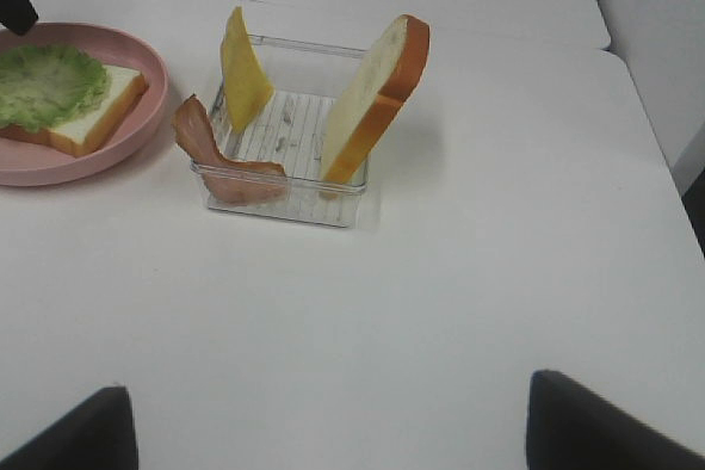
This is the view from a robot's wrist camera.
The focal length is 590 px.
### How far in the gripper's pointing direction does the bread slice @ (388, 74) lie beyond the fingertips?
13.2 in.

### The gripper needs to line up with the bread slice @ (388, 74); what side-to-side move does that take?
2.1 in to the right.

